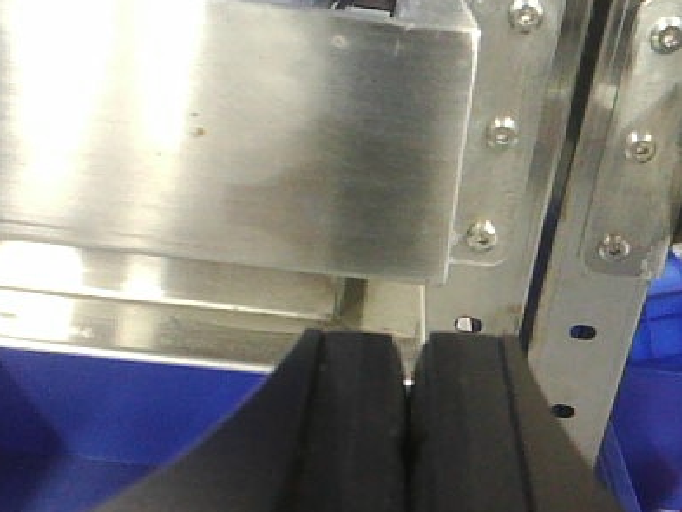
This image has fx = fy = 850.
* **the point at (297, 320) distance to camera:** 258 millimeters
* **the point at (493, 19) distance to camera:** 315 millimeters
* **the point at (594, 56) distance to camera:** 341 millimeters
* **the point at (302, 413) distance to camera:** 96 millimeters
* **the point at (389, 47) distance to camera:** 206 millimeters
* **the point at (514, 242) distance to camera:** 376 millimeters
